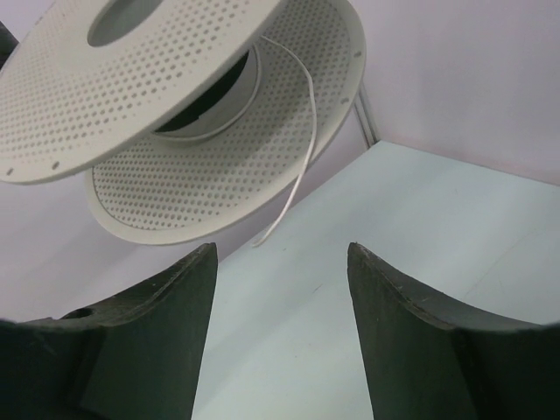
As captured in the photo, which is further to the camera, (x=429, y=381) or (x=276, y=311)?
(x=276, y=311)

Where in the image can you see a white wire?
(303, 170)

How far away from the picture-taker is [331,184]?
825mm

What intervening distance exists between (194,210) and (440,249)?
48.2cm

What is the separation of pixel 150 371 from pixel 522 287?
51.2cm

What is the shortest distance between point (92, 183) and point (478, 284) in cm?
48.7

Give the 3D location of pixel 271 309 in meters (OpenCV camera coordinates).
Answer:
(-0.022, 0.171, 0.604)

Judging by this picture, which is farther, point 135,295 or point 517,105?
point 517,105

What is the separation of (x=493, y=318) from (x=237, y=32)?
0.112 meters

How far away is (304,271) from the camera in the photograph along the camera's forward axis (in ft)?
2.096

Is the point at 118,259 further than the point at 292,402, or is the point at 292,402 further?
the point at 118,259

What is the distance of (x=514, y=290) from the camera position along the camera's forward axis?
449 mm

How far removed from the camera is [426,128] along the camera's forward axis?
71.7 cm

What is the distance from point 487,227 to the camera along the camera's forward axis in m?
0.541

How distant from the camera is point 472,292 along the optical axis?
47.2 cm

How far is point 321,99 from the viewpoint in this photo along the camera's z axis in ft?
0.568

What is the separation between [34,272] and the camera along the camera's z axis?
656 mm

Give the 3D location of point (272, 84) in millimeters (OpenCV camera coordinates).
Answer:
(-6, -71, 190)
